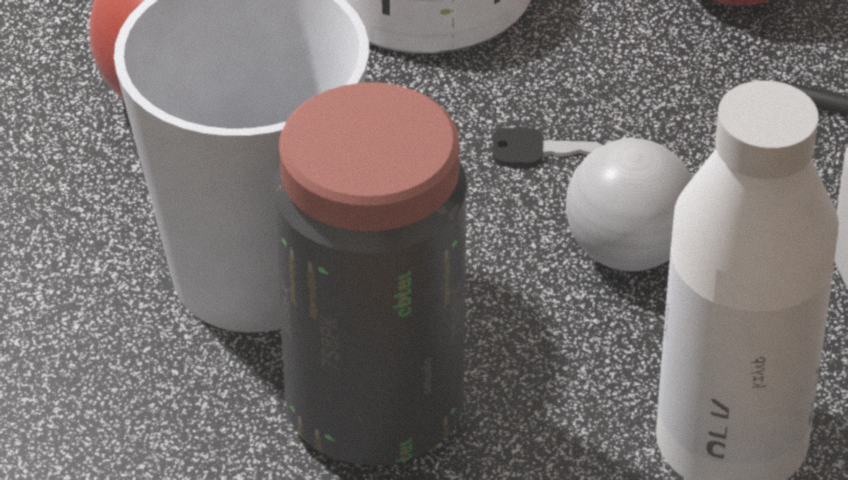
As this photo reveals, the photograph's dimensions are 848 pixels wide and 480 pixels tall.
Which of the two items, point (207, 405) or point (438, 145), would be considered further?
point (207, 405)

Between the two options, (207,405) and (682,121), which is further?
(682,121)

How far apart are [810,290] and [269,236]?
187 mm

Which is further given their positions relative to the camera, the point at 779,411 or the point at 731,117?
the point at 779,411

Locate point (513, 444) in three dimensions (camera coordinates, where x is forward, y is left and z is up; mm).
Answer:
(967, -30, -69)

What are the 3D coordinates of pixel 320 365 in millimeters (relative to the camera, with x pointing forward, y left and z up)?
(926, 33, -40)

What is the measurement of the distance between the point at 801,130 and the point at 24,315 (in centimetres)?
30.0

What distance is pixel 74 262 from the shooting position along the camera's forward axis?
1029 millimetres

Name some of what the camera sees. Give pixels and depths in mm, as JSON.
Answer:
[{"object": "key", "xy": [532, 147], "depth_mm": 1067}, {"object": "jar", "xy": [372, 272], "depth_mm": 889}]

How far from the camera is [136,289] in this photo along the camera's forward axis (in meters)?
1.019

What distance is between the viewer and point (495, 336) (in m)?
1.002

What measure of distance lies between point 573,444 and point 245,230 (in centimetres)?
13.2

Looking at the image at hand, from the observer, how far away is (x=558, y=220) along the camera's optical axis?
1.043m

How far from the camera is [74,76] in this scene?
3.609ft

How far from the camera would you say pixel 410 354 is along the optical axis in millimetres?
919

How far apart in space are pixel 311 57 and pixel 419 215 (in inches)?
5.04

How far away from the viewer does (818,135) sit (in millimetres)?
1076

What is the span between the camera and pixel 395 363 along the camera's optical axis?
0.919m
